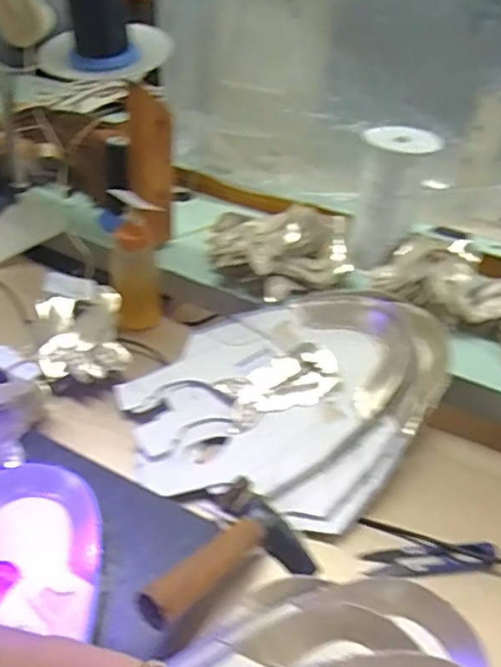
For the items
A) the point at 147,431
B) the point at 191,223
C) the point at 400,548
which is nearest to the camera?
the point at 400,548

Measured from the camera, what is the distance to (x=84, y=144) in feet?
2.705

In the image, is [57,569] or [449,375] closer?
[57,569]

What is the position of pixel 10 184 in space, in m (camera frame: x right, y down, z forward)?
(-0.334, -0.208, 0.826)

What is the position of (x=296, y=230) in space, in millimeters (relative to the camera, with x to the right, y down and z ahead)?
(53, -119, 704)

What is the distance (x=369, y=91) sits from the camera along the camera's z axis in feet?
2.521

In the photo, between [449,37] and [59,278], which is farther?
[449,37]

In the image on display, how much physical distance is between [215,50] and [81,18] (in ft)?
1.051

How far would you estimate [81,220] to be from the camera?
827 mm

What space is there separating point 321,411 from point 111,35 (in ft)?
1.343

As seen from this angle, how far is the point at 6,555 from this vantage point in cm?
42.1

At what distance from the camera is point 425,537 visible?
47.9 cm

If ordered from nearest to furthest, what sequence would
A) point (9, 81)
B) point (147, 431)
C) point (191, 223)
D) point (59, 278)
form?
point (147, 431)
point (59, 278)
point (191, 223)
point (9, 81)

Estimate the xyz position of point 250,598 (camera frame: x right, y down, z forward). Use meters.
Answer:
(0.000, 0.183, 0.421)

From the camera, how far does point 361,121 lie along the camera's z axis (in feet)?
2.435

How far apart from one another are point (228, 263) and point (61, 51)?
274mm

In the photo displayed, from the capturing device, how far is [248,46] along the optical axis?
0.818 m

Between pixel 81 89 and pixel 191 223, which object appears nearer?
pixel 191 223

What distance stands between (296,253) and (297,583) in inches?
14.86

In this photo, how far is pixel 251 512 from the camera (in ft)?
1.516

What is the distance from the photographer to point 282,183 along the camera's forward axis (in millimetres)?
815

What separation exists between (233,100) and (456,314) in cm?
45.0

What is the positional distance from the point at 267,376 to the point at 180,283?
192 millimetres
